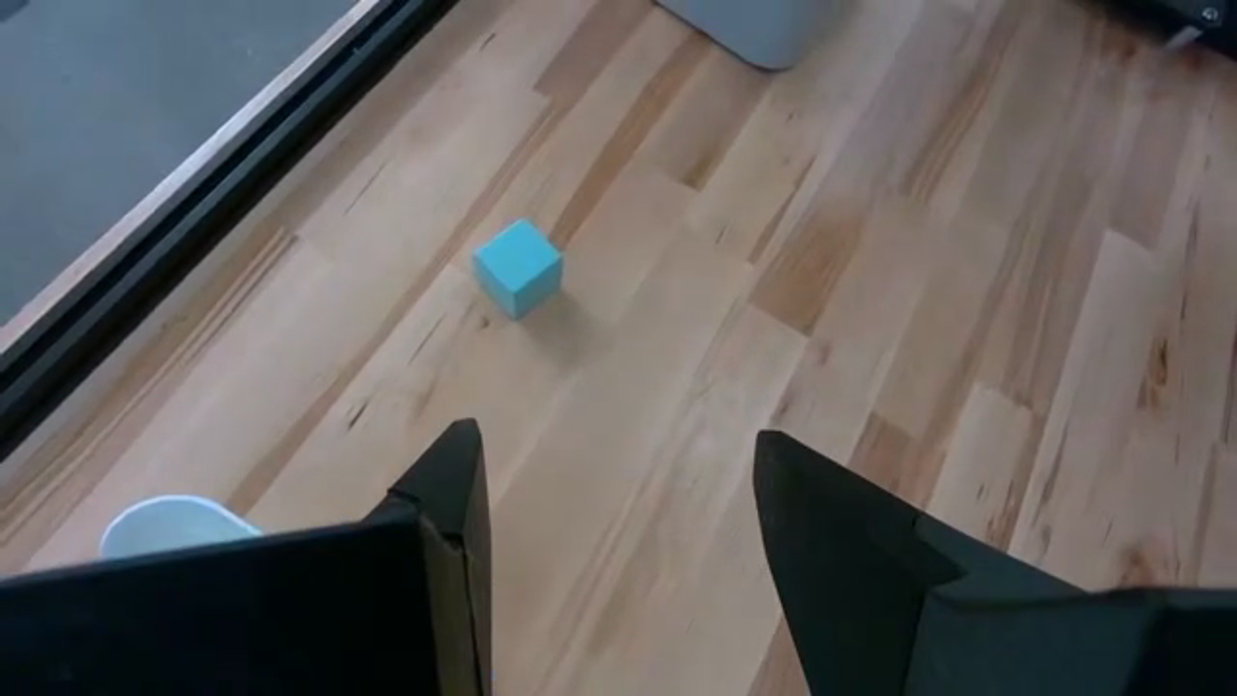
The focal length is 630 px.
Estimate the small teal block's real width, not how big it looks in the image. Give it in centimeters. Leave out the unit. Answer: 3.7
